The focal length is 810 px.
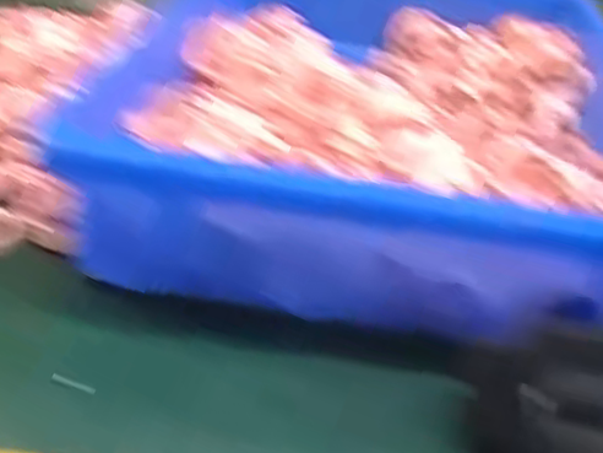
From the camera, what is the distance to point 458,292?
285 millimetres

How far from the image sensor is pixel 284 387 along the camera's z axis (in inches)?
10.70

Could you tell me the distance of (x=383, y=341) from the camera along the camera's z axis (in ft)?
0.973

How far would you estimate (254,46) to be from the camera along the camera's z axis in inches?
17.02

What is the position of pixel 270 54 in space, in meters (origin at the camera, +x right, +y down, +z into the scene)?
(-0.016, -0.089, 0.426)

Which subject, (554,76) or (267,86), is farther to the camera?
(554,76)

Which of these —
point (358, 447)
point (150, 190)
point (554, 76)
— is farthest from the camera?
point (554, 76)

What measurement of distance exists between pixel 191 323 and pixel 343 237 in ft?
0.218

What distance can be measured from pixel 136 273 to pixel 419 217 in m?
0.109

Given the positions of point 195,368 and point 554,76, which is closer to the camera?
point 195,368

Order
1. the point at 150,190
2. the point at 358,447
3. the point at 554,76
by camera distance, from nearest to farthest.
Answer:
the point at 358,447 < the point at 150,190 < the point at 554,76

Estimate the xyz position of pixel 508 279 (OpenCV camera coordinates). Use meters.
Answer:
(0.071, 0.018, 0.276)

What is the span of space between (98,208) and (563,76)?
299mm

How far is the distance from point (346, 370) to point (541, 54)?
11.39 inches

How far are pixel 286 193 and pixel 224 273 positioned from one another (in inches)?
1.85

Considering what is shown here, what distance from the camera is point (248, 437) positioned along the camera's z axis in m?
0.248

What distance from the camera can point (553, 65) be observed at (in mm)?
480

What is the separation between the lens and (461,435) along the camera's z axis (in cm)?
25.6

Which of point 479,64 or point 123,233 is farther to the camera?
point 479,64

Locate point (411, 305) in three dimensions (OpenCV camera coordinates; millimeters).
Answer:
(40, 28, 292)

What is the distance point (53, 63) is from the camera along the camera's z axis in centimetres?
42.5

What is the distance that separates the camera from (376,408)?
0.877 ft

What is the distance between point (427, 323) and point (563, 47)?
276 millimetres
